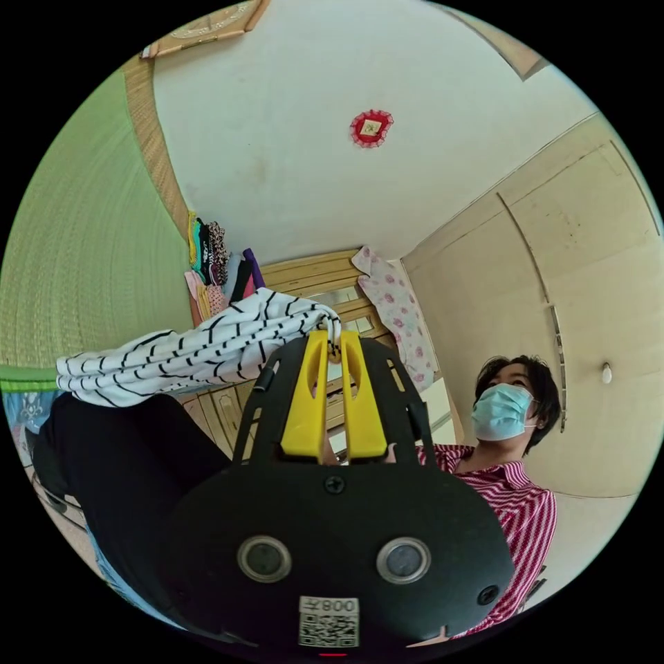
> I need the depth offset of point (259, 238) relative to point (195, 263), please.
(A) 0.38 m (B) 0.55 m
(B)
> Between point (443, 251) and point (373, 222), which is at greater depth?
(A) point (443, 251) (B) point (373, 222)
(A)
> Is point (427, 258) more distant from the camera than 5.3 m?
(A) Yes (B) No
(B)
